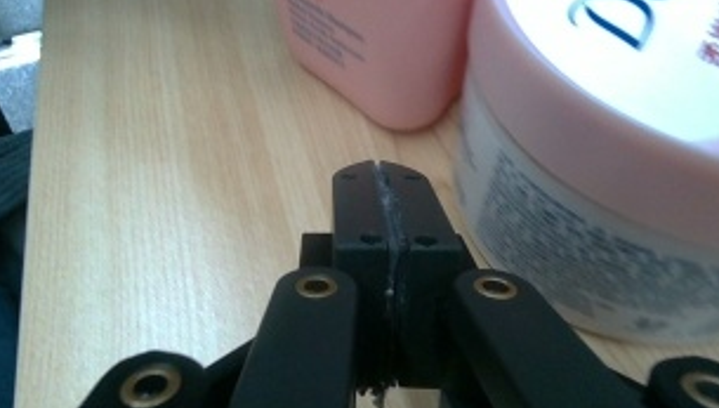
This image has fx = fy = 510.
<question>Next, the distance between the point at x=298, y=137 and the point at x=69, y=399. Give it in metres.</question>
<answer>0.098</answer>
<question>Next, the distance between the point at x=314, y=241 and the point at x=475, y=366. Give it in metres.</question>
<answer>0.037</answer>
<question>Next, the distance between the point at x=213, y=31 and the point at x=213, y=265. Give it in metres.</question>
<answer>0.103</answer>
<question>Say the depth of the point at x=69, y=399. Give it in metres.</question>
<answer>0.126</answer>
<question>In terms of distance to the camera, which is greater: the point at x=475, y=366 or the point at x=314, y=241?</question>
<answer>point at x=314, y=241</answer>
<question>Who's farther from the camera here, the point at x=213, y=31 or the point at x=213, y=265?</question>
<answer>point at x=213, y=31</answer>
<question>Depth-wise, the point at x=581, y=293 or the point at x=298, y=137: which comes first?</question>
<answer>point at x=581, y=293</answer>
